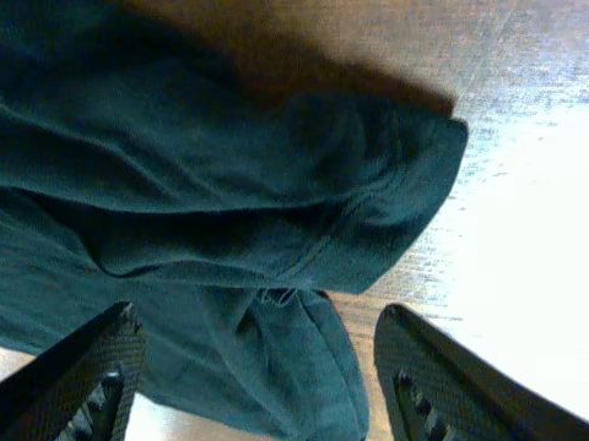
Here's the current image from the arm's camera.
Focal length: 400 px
Tell me which of the spot at pixel (58, 240) and the spot at pixel (473, 74) is more distant from the lens. Use a full sentence.
Answer:
Checking the spot at pixel (58, 240) against the spot at pixel (473, 74), the farther from the camera turns out to be the spot at pixel (58, 240).
Ranking the spot at pixel (183, 341) and the spot at pixel (171, 406) by distance from the camera, which comes out farther? Use a full sentence.
Answer:
Comparing how far the spot at pixel (183, 341) and the spot at pixel (171, 406) are from the camera, the farther is the spot at pixel (171, 406).
Work out how far the spot at pixel (205, 44) is from the camera's viewpoint. Report lengths in cm. Answer in a sentence.
Answer:
The distance from the camera to the spot at pixel (205, 44) comes out to 11.4 centimeters.
Is the spot at pixel (583, 257) farther from the camera than the spot at pixel (19, 355), or is it the other way around? Use a full sentence.
Answer:
Of the spot at pixel (583, 257) and the spot at pixel (19, 355), the one farther from the camera is the spot at pixel (19, 355).
Could you work out the distance between the spot at pixel (19, 355) and the spot at pixel (205, 44) in cm? Use a full sentence.
Answer:
A string stretched from the spot at pixel (19, 355) to the spot at pixel (205, 44) would measure 28.1 centimeters.
What distance is there between the spot at pixel (583, 257) and the spot at pixel (58, 240) in cm? Use a full sentence.
Answer:
From the spot at pixel (583, 257) to the spot at pixel (58, 240) it is 19.2 centimeters.
